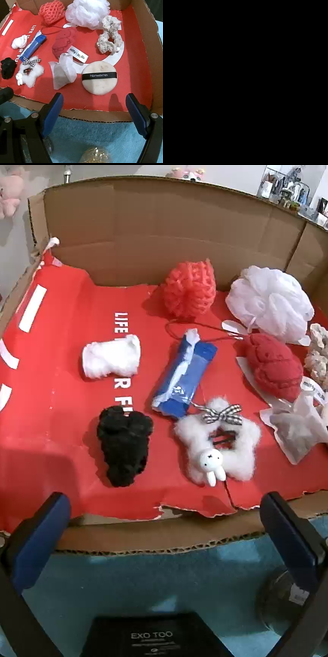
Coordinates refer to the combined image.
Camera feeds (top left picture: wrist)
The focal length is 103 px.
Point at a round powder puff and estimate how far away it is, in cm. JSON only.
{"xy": [100, 78], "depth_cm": 14.9}
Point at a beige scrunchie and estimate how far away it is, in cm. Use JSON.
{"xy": [110, 37], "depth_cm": 18.7}
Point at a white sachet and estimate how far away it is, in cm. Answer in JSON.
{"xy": [64, 70], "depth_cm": 14.7}
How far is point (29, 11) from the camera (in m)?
0.249
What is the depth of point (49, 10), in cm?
18.7
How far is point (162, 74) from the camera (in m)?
0.097
